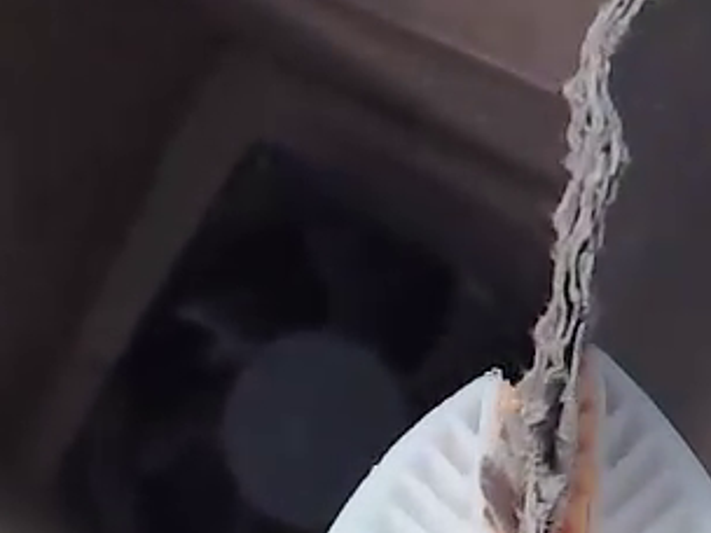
the fan at pixel x=302, y=403 depth	10.2 inches
point x=447, y=365 depth	10.1 inches
point x=188, y=391 depth	10.7 inches
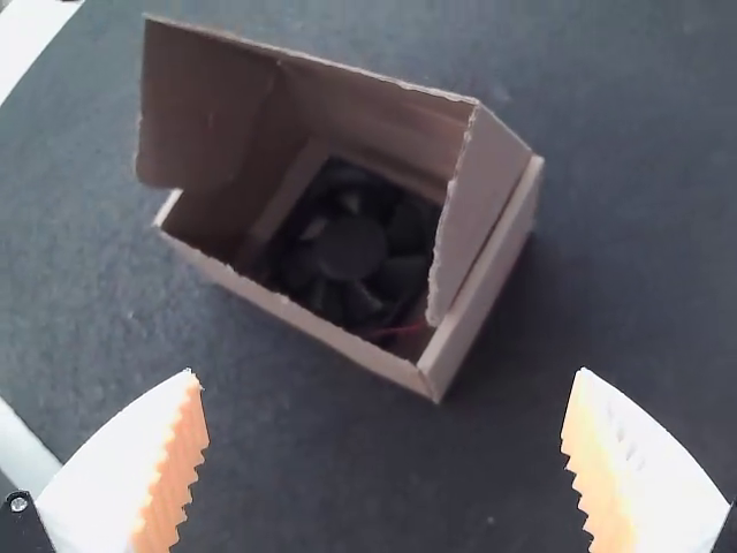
the fan at pixel x=344, y=248 depth	14.5 inches
point x=14, y=445 depth	15.6 inches
point x=479, y=292 depth	12.1 inches
